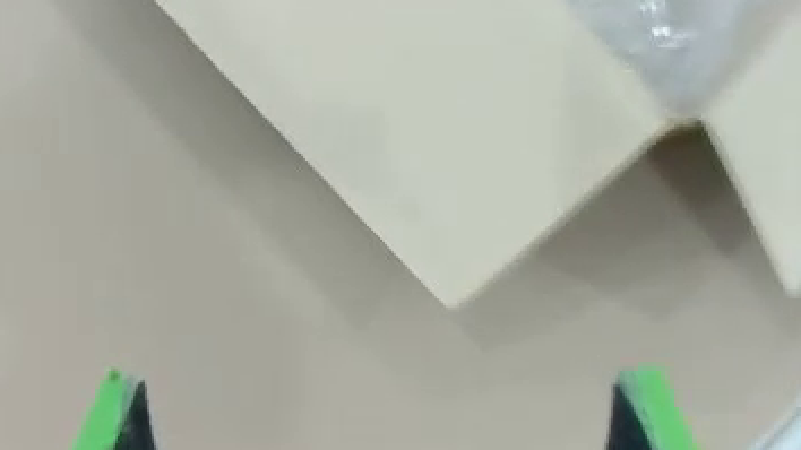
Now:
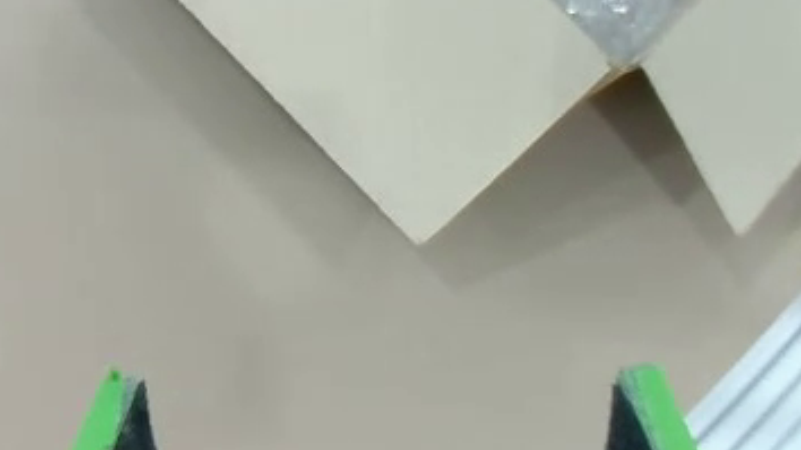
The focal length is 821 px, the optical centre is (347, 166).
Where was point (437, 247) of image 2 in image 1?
[469, 306]
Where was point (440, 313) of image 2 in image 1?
[472, 373]
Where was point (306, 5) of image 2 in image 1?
[331, 43]
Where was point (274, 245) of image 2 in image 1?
[294, 300]
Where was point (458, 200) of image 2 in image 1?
[497, 261]
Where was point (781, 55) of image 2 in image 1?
out of view
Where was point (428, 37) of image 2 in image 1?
[468, 81]
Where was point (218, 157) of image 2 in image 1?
[232, 203]
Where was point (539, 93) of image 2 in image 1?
[591, 147]
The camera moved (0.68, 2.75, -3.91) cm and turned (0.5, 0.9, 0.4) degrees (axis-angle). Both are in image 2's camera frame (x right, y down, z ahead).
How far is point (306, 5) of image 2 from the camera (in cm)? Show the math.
Match in image 1: (331, 43)
Lens distortion: small
With the camera's turn undone = (331, 43) rotated by (-0.5, -0.9, -0.4) degrees = (317, 50)
Shift in y = 50 - 5 = 45 px
Pixels from centre = 50 - 166 = -116 px
Depth = (focal length · move down - pixels from centre · move ahead) / shift = (821 · 2.75 - (-116) · (-3.91)) / 45 = (2257.75 - 453.56) / 45 = 1804.19 / 45 = 40.1 cm
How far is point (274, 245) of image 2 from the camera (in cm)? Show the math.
Match in image 1: (294, 300)
Lens distortion: small
With the camera's turn undone = (294, 300) rotated by (-0.5, -0.9, -0.4) degrees = (282, 308)
Shift in y = 308 - 245 = 63 px
Pixels from centre = 308 - 166 = 142 px
Depth = (focal length · move down - pixels from centre · move ahead) / shift = (821 · 2.75 - 142 · (-3.91)) / 63 = (2257.75 - (-555.22)) / 63 = 2812.97 / 63 = 44.7 cm
